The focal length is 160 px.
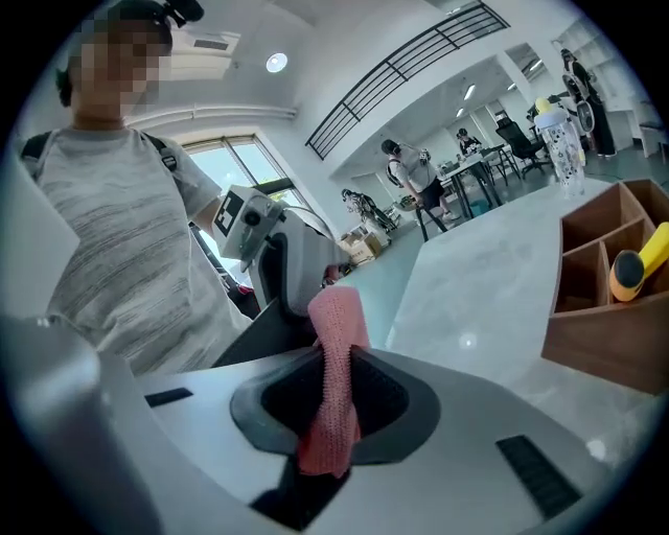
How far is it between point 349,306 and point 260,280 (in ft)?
0.331

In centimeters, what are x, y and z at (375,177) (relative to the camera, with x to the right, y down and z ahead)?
(142.4, -351.4, 543.4)

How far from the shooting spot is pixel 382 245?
3.423 meters

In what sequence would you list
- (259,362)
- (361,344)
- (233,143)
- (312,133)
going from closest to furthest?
(259,362)
(361,344)
(233,143)
(312,133)

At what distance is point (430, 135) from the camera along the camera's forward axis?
3531mm

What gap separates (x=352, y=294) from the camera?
0.114 metres

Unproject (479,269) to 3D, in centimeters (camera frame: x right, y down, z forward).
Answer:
(29.0, 0.0, 26.1)

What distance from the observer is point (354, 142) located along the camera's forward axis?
11.248ft

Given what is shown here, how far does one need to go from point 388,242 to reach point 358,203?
110.0cm

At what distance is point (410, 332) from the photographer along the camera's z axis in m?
0.264

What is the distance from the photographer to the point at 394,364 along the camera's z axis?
7.5 centimetres

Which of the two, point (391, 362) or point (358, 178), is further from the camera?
point (358, 178)

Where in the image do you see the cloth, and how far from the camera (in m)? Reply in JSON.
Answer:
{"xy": [336, 393], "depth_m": 0.090}

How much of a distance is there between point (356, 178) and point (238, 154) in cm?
366.8

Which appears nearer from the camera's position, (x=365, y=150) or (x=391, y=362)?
(x=391, y=362)

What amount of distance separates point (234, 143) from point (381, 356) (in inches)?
210.34

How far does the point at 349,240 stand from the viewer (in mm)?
3513

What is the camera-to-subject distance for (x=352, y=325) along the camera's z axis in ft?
0.343
